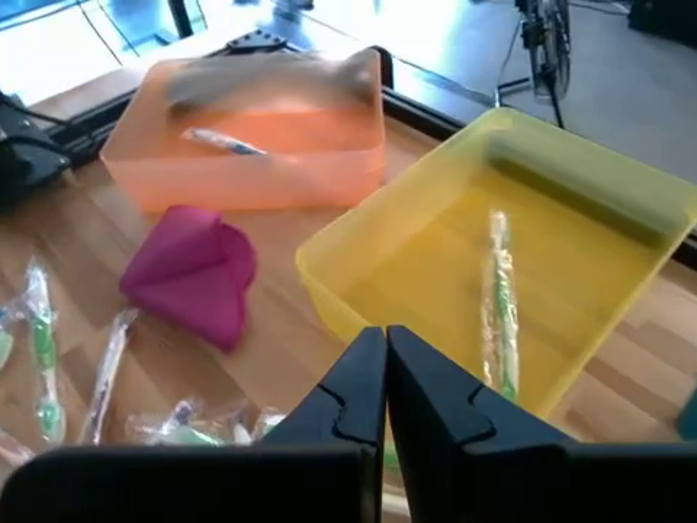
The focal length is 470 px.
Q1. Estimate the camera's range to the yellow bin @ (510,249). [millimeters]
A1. 392 mm or so.

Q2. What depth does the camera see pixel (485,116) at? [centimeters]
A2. Roughly 41.7 cm from the viewpoint.

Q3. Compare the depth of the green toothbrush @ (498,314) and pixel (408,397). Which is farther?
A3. It would be the green toothbrush @ (498,314).

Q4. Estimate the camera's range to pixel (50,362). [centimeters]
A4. Depth: 34.6 cm.

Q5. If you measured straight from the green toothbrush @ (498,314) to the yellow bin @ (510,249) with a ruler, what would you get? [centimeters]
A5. 7.1 cm

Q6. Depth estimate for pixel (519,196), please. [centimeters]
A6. Around 43.1 cm.

